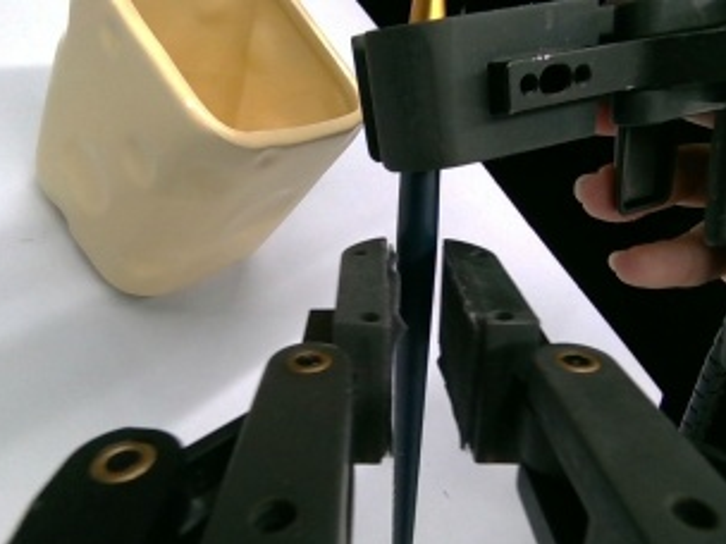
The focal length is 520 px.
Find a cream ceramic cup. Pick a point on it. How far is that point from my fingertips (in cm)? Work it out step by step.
Where the fingertips would meet: pixel (405, 264), depth ≈ 10.8 cm
Cream ceramic cup: pixel (201, 122), depth ≈ 14.8 cm
Ahead = object depth − fingertip depth = 14.8 − 10.8 = 4.0 cm
Right of the fingertips ≈ -5.6 cm
Down from the fingertips ≈ -4.2 cm
Distance = √(ahead² + right² + down²) = √(4.0² + (-5.6)² + (-4.2)²) = 8.1 cm
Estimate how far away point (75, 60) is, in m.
0.17
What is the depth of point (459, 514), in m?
0.28
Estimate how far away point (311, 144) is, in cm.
17.7
